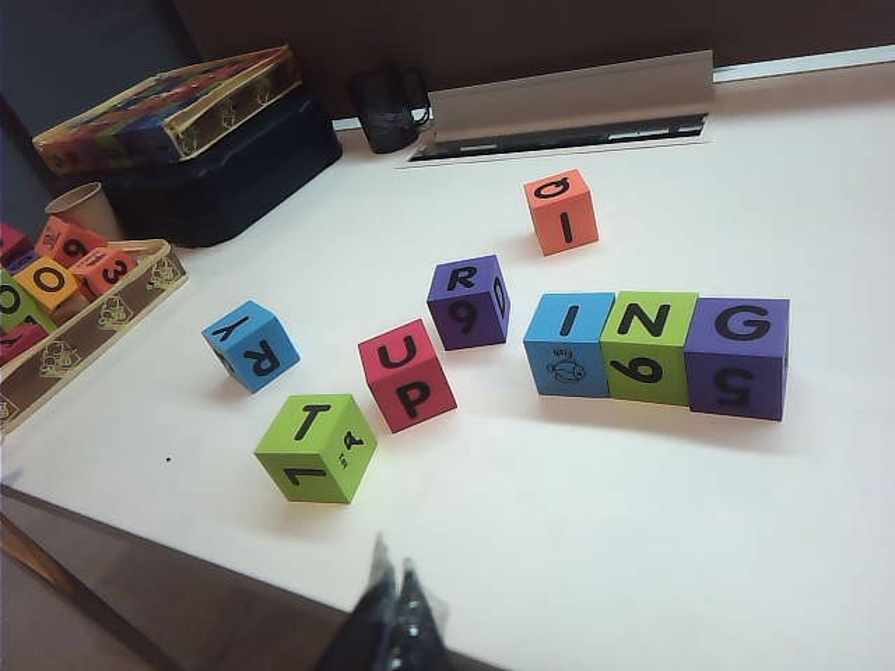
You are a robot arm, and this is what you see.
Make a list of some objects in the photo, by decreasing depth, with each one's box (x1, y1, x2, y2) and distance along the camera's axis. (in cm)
- paper cup: [45, 182, 123, 240], 83.9 cm
- black case: [87, 89, 343, 247], 79.4 cm
- orange letter block: [35, 215, 108, 268], 78.7 cm
- red letter block: [0, 221, 31, 267], 78.6 cm
- orange letter block: [70, 247, 137, 302], 75.0 cm
- orange letter block: [14, 257, 77, 312], 73.7 cm
- green letter block: [0, 268, 56, 333], 68.1 cm
- red letter block: [0, 323, 48, 365], 64.9 cm
- wooden block tray: [0, 239, 187, 433], 62.6 cm
- orange letter block: [524, 169, 599, 256], 55.6 cm
- blue letter block: [203, 301, 301, 393], 53.3 cm
- purple letter block: [427, 254, 510, 349], 48.1 cm
- red letter block: [358, 320, 457, 433], 43.3 cm
- blue letter block: [524, 292, 615, 397], 40.3 cm
- green letter block: [255, 394, 376, 503], 39.3 cm
- green letter block: [600, 292, 698, 405], 38.0 cm
- purple letter block: [684, 298, 789, 421], 35.1 cm

